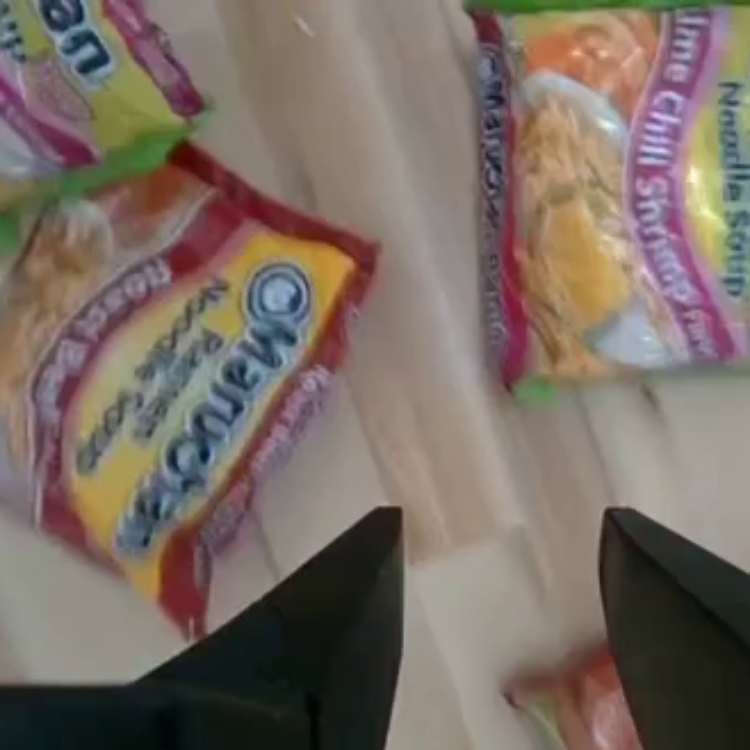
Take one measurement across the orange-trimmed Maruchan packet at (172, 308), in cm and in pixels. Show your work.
Real span ≈ 12.5 cm
Endpoints: (55, 535), (239, 181)
Apparent span = sqrt((239 - 55)^2 + (535 - 181)^2) = 399 px
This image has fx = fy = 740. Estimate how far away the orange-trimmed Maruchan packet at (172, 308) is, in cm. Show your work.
Distance from the camera = focal length * real span / apparent span = 740 * 12.5 / 399 = 23.2 cm
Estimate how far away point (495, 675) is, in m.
0.266
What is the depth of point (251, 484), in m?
0.218
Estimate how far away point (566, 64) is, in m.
0.236
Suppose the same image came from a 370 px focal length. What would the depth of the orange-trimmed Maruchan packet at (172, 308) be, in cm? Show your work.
Distance from the camera = focal length * real span / apparent span = 370 * 12.5 / 399 = 11.6 cm
